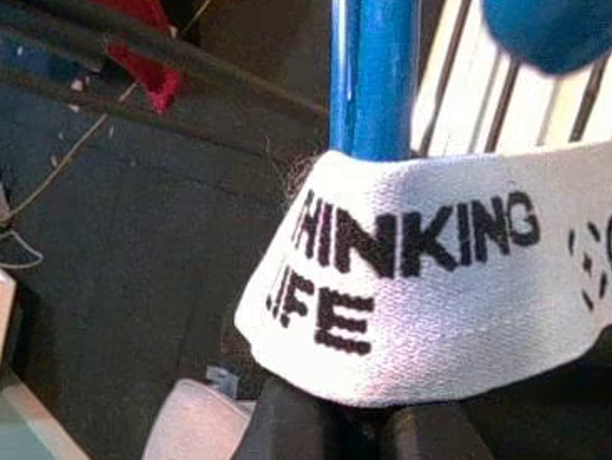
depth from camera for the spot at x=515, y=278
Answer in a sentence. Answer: The range from the camera to the spot at x=515, y=278 is 8.7cm.
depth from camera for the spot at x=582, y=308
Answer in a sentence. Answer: The photo places the spot at x=582, y=308 at a depth of 9.9cm.
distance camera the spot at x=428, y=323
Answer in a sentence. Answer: In this image, the depth of the spot at x=428, y=323 is roughly 7.7cm.
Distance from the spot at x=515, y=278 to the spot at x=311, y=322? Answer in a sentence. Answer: The spot at x=311, y=322 and the spot at x=515, y=278 sit about 2.7cm from each other.
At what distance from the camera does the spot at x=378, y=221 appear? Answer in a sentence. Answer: The spot at x=378, y=221 appears at a camera distance of 7.8cm.
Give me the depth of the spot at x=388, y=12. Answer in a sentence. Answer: The spot at x=388, y=12 sits 9.6cm from the camera.
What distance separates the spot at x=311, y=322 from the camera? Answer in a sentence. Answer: The depth at the spot at x=311, y=322 is 8.0cm.
